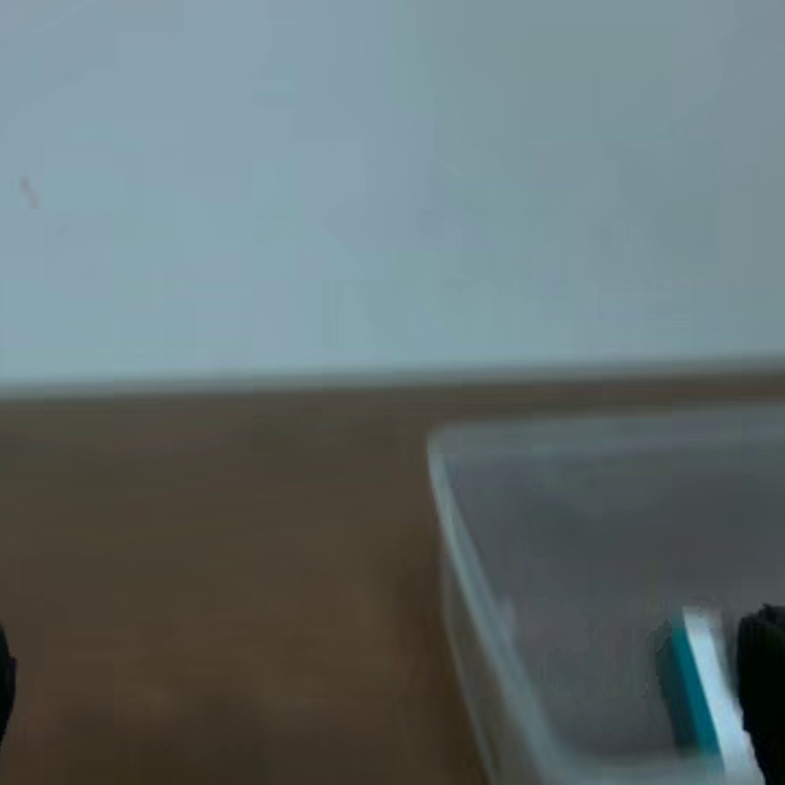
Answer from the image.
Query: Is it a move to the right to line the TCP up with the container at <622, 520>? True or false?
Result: true
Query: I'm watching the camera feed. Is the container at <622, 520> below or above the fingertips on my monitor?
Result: above
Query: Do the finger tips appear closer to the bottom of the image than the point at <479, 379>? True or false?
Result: true
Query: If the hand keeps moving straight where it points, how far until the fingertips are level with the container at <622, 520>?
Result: around 0.234 m
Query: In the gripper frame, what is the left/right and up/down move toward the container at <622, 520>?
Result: right by 0.118 m; down by 0.151 m
